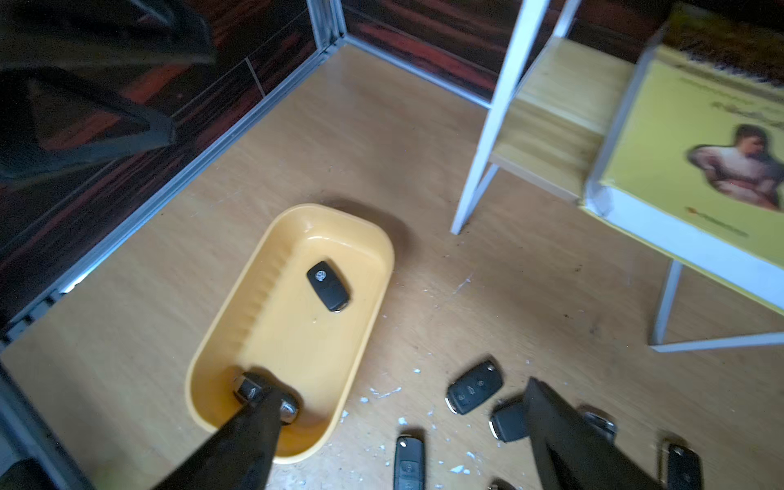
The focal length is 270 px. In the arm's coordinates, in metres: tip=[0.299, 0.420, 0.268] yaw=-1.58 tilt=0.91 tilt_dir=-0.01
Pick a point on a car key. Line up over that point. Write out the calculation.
Car key: at (329, 285)
Where the gripper would land: (397, 389)
Gap right in the picture ≈ -0.091 m
Gap up in the picture ≈ 0.115 m
Picture right, in the arm's axes = (cos(yaw), sin(yaw)) = (cos(-1.58), sin(-1.58)) = (-0.009, -1.000)
Picture up, in the arm's axes = (-sin(yaw), cos(yaw)) = (1.000, -0.009)
Move = gap right × picture right + gap up × picture up = -0.091 × (-0.009, -1.000) + 0.115 × (1.000, -0.009) = (0.116, 0.090) m
New position = tip + move = (0.299, 0.420) + (0.116, 0.090) = (0.415, 0.510) m
Distance to move = √(0.116² + 0.090²) = 0.147 m
Lined up before moving (within 0.02 m)? 0.147 ≥ 0.02, so no
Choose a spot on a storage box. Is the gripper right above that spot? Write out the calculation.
Storage box: at (254, 305)
Where the gripper would land: (397, 389)
Gap right in the picture ≈ -0.186 m
Gap up in the picture ≈ 0.089 m
Picture right, in the arm's axes = (cos(yaw), sin(yaw)) = (cos(-1.58), sin(-1.58)) = (-0.009, -1.000)
Picture up, in the arm's axes = (-sin(yaw), cos(yaw)) = (1.000, -0.009)
Move = gap right × picture right + gap up × picture up = -0.186 × (-0.009, -1.000) + 0.089 × (1.000, -0.009) = (0.091, 0.185) m
New position = tip + move = (0.299, 0.420) + (0.091, 0.185) = (0.390, 0.605) m
Distance to move = √(0.091² + 0.185²) = 0.206 m
Lined up (within 0.02 m)? 0.206 ≥ 0.02, so no
